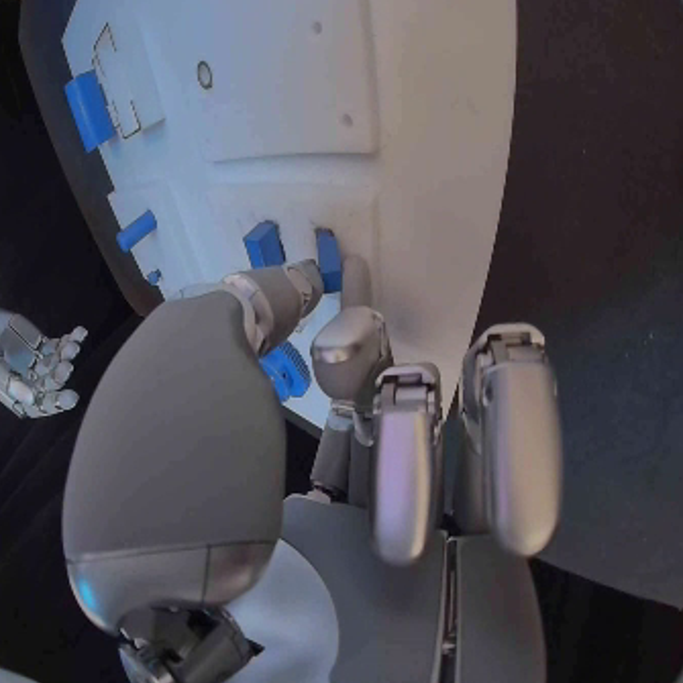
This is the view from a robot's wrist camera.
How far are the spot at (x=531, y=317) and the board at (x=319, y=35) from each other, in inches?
5.3 inches
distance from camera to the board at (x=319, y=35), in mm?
83 millimetres
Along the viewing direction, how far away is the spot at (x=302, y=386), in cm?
24.4 centimetres
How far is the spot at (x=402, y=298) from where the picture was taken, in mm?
149 millimetres
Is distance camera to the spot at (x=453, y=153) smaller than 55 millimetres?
No
